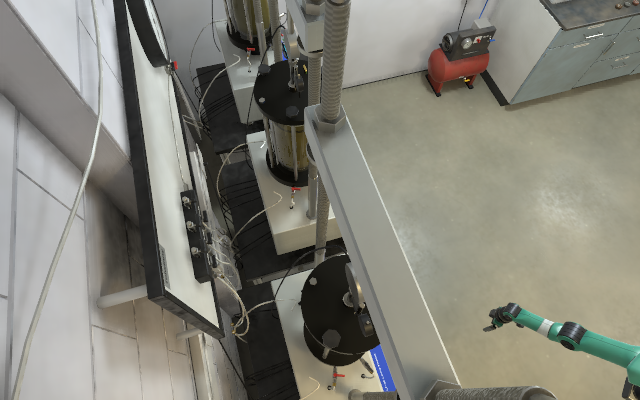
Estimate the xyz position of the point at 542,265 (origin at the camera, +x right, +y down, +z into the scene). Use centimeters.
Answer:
(159.5, 47.0, 280.9)

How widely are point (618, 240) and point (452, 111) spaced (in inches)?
62.63

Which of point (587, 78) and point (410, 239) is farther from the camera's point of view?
point (587, 78)

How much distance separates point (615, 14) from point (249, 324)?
3.108 m

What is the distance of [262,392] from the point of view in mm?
1725

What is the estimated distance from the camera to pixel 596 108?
11.371 feet

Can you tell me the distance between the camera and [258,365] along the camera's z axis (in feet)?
5.816

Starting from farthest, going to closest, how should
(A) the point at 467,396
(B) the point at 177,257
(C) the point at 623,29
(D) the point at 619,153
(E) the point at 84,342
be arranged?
(D) the point at 619,153, (C) the point at 623,29, (B) the point at 177,257, (E) the point at 84,342, (A) the point at 467,396

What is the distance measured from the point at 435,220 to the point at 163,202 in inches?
91.20

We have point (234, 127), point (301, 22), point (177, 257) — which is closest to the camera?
point (301, 22)

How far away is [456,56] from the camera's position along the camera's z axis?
10.167 feet

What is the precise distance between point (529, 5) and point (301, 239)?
2.493 m

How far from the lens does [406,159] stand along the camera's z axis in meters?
3.182

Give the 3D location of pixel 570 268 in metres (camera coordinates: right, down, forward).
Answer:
(1.793, 0.490, 2.804)

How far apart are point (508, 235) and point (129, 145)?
107.60 inches

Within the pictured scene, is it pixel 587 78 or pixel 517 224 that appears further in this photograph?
pixel 587 78

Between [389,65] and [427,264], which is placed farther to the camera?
[389,65]

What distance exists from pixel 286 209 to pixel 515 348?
1.886m

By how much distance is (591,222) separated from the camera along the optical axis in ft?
9.742

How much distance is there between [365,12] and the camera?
284.4 cm

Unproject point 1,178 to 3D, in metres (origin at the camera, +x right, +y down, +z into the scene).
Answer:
(-0.488, -0.033, 0.600)

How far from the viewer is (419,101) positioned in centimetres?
345.4

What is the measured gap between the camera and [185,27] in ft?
8.253
